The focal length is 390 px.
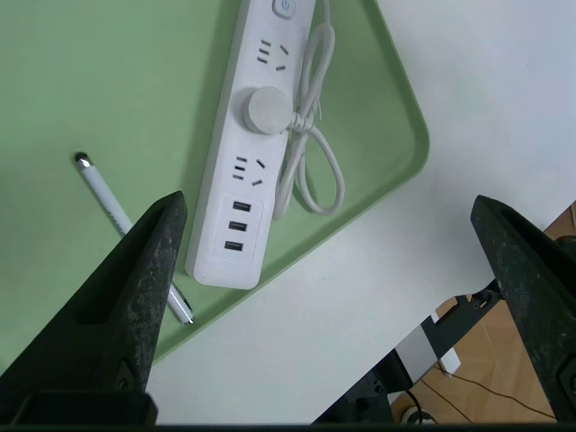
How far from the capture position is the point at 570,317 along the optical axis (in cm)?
7.5

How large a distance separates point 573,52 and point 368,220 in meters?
0.38

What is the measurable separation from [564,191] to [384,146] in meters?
0.29

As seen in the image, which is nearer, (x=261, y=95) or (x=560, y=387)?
(x=560, y=387)

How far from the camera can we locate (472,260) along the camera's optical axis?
1.378 ft

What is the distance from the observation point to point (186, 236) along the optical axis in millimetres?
290

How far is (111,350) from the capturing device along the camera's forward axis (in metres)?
0.07

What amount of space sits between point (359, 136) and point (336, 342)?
0.618ft

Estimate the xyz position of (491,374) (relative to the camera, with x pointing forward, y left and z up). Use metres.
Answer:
(1.521, -0.822, -0.637)

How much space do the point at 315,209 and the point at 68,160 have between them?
0.600 feet

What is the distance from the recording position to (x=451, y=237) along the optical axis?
1.327ft

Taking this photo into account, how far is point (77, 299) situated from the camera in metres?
0.08

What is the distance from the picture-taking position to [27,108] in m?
0.25

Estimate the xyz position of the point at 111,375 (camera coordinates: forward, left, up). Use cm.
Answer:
(7.1, 3.2, -2.9)

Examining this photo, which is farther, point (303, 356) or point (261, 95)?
point (303, 356)

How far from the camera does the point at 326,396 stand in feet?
1.14

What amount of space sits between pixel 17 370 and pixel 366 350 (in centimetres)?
33.9

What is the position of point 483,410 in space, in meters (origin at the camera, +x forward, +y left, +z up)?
(1.494, -0.775, -0.772)

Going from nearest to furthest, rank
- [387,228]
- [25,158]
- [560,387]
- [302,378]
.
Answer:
[560,387], [25,158], [302,378], [387,228]

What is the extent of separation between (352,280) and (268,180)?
5.30 inches

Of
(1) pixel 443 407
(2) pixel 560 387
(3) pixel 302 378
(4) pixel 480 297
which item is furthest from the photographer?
(1) pixel 443 407

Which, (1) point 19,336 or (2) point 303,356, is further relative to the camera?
(2) point 303,356

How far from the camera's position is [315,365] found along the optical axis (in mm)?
342
